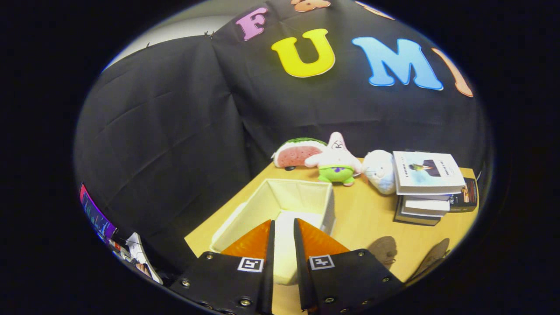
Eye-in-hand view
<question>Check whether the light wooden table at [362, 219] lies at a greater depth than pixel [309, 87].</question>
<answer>No</answer>
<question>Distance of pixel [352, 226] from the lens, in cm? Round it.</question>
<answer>25 centimeters</answer>
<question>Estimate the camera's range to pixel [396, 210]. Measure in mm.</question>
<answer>232 millimeters</answer>
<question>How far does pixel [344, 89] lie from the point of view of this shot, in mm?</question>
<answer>422 millimeters</answer>
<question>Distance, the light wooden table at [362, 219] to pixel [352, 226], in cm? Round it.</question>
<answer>3 centimeters</answer>
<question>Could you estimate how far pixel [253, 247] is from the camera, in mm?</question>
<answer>85 millimeters</answer>
